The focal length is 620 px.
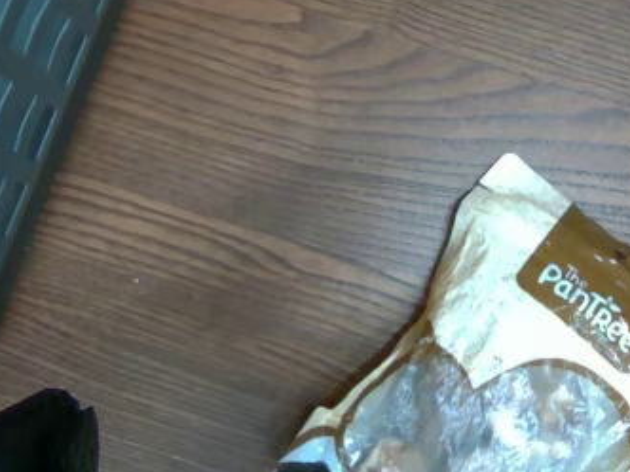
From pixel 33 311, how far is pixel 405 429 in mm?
199

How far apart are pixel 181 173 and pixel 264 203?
0.155 ft

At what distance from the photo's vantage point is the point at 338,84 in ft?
1.08

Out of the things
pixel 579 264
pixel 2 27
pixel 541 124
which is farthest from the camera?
pixel 541 124

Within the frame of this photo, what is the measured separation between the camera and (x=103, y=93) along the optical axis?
340 millimetres

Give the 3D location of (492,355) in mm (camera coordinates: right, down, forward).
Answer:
(82, 55, 278)

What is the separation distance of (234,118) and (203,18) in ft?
0.19

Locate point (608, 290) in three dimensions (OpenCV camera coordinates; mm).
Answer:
(141, 27, 283)

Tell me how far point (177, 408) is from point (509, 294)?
177 millimetres

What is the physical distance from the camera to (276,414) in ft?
1.06

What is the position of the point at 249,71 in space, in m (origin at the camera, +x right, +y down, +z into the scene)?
(-0.034, -0.089, 0.335)

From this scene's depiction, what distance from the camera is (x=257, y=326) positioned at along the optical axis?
1.068 ft

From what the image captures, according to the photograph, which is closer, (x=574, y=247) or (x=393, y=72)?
(x=574, y=247)

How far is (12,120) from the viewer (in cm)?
25.5

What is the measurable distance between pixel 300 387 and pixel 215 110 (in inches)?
6.00

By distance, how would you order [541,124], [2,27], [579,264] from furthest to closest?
[541,124] > [579,264] > [2,27]

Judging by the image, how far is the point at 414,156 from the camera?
324mm

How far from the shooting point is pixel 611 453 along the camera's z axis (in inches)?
10.71

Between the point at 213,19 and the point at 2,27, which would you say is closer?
the point at 2,27

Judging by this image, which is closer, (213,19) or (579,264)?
(579,264)

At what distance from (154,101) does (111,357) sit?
136 mm

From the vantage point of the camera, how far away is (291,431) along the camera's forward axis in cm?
32.1

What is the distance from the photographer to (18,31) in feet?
0.77
